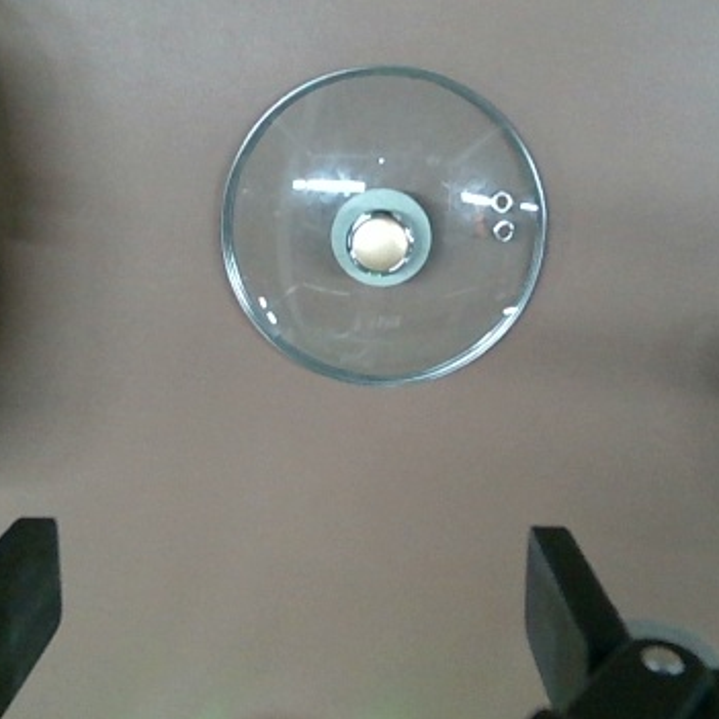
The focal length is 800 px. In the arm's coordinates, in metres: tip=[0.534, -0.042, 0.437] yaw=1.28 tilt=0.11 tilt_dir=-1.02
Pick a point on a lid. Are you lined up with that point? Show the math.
Lid: pixel (386, 228)
Spot straight below the gripper: (371, 261)
Error right in the image ≈ 0.011 m
Error up in the image ≈ 0.023 m
Image right, in the arm's axes = (cos(yaw), sin(yaw)) = (cos(1.28), sin(1.28)) = (0.287, 0.958)
Image up, in the arm's axes = (-sin(yaw), cos(yaw)) = (-0.958, 0.287)
Move = error right × image right + error up × image up = 0.011 × (0.287, 0.958) + 0.023 × (-0.958, 0.287) = (-0.019, 0.017) m
Target = tip + move = (0.534, -0.042) + (-0.019, 0.017) = (0.515, -0.025) m
Length of the move = √((-0.019)² + 0.017²) = 0.025 m
Lined up (within 0.02 m)? 0.025 ≥ 0.02, so no
